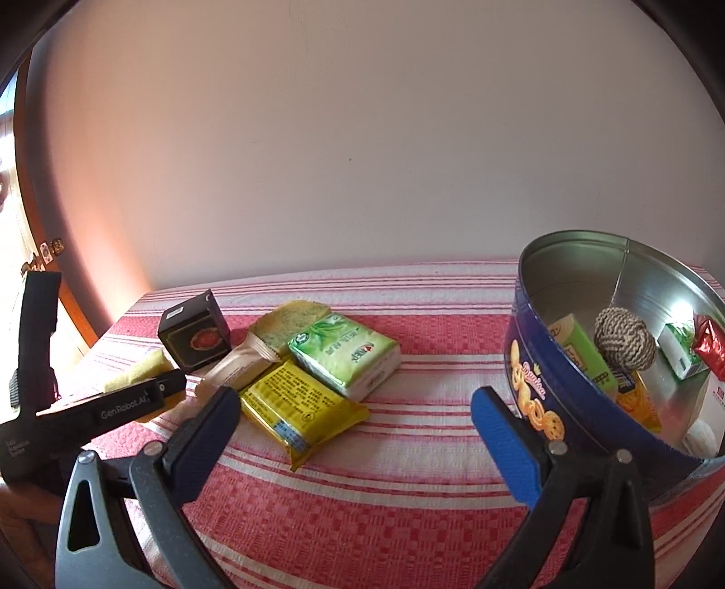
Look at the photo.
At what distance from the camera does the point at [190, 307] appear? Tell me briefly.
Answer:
23.1 cm.
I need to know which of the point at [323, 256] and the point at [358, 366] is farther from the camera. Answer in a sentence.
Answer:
The point at [323, 256] is deeper.
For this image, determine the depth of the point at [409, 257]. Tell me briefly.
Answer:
About 34.5 cm from the camera.
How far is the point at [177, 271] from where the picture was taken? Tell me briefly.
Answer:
43.4 cm or so.
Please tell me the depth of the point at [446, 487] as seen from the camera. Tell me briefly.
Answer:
Roughly 12.3 cm from the viewpoint.
